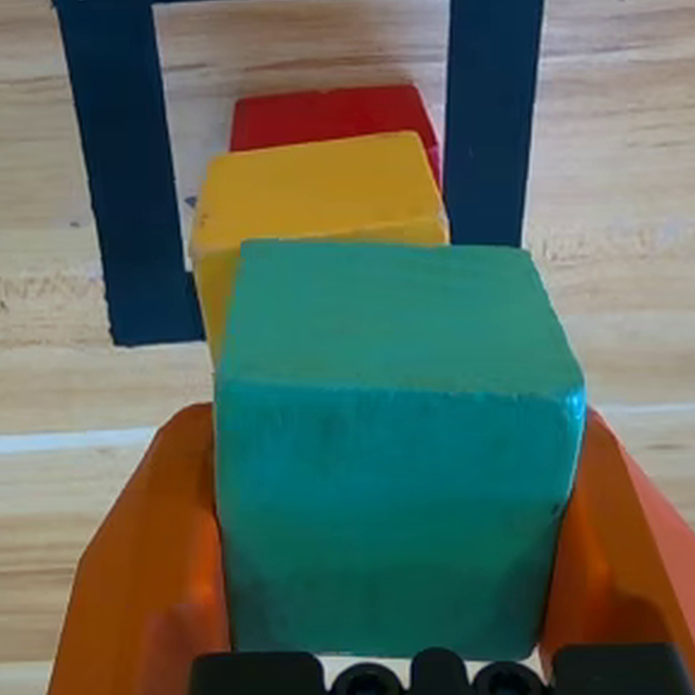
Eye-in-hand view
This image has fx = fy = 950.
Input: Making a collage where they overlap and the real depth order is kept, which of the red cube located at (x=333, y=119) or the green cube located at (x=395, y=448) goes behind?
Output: the red cube
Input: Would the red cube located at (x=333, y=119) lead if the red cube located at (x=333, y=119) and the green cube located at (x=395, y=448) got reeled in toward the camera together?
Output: no
